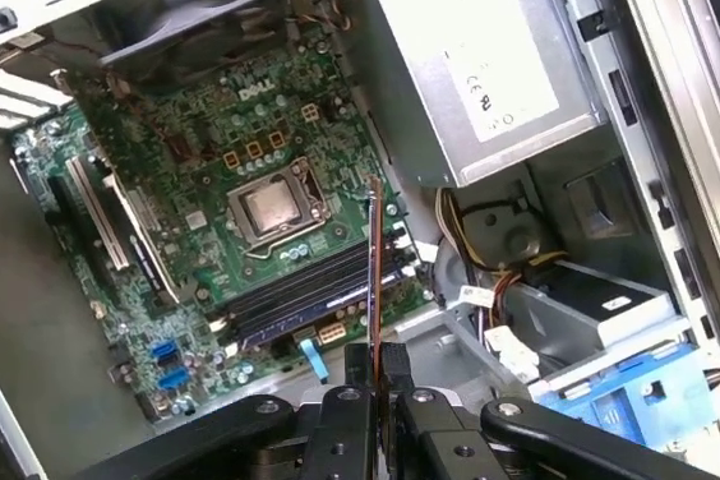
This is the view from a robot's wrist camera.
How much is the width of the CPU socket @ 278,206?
6.6 centimeters
